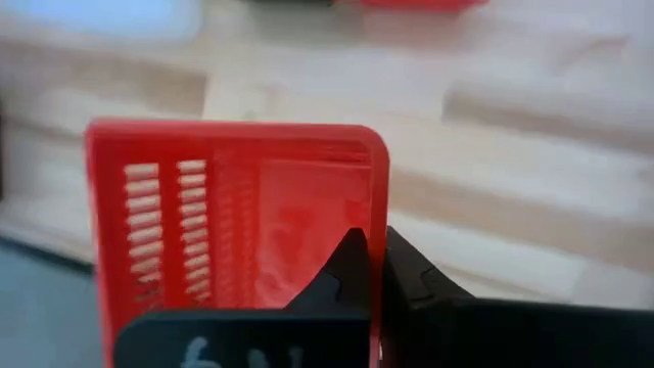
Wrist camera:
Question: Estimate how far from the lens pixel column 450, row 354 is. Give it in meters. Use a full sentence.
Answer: Seen from the camera, pixel column 450, row 354 lies at a depth of 0.045 m.

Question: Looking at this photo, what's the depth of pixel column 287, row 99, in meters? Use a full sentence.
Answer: In camera coordinates, pixel column 287, row 99 has a depth of 0.309 m.

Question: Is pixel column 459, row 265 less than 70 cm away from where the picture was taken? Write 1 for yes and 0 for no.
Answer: 1

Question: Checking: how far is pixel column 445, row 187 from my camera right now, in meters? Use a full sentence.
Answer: In camera coordinates, pixel column 445, row 187 has a depth of 0.293 m.

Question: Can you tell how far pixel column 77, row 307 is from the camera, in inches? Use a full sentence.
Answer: Pixel column 77, row 307 has a depth from the camera of 15.4 in.

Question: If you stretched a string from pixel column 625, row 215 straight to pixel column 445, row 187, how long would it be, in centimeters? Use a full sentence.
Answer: Pixel column 445, row 187 lies at a distance from pixel column 625, row 215 of about 14.4 cm.

